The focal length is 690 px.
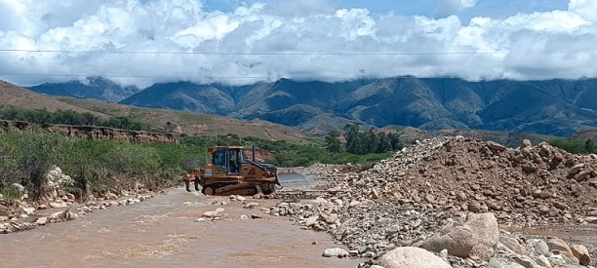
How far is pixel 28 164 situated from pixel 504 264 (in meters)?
22.6

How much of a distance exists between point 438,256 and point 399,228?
698 centimetres

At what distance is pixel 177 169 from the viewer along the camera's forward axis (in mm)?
49267

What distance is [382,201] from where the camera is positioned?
946 inches

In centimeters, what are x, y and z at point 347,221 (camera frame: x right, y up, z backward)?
(143, -255, -1977)

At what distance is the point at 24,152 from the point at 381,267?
22.8 m

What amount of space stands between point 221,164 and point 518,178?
13774 millimetres

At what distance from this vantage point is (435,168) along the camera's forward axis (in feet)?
85.2

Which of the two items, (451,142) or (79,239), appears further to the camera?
(451,142)

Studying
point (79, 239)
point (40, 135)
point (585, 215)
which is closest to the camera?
point (79, 239)

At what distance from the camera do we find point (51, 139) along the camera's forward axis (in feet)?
102

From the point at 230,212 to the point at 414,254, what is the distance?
16.3 metres

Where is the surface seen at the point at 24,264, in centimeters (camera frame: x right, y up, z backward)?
(-541, -259, -1371)

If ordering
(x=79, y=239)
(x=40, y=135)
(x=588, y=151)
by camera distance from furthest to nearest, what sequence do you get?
(x=588, y=151) > (x=40, y=135) > (x=79, y=239)

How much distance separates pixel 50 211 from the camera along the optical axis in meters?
24.6

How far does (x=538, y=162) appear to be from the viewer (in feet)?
82.3

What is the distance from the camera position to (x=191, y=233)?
61.7ft

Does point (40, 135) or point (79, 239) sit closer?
point (79, 239)

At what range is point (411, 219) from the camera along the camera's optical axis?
1725 centimetres

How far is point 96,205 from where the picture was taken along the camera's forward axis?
2817cm

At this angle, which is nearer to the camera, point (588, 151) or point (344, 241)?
point (344, 241)

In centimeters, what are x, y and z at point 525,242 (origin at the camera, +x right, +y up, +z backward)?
(436, -209, -1301)

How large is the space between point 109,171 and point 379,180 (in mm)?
15497
